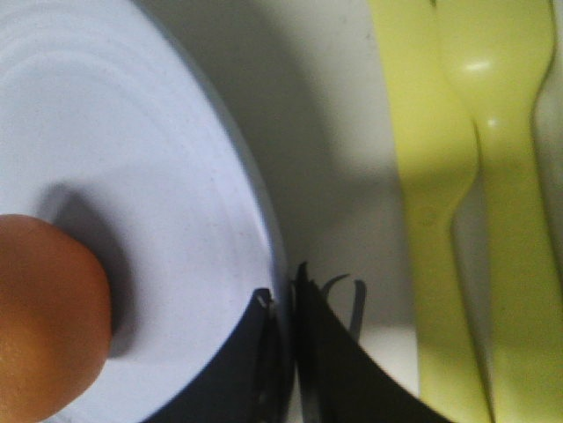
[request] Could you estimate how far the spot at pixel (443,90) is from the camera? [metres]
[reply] 0.120
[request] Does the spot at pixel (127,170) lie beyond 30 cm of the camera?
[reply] no
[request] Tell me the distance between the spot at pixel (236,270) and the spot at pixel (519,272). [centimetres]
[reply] 8.0
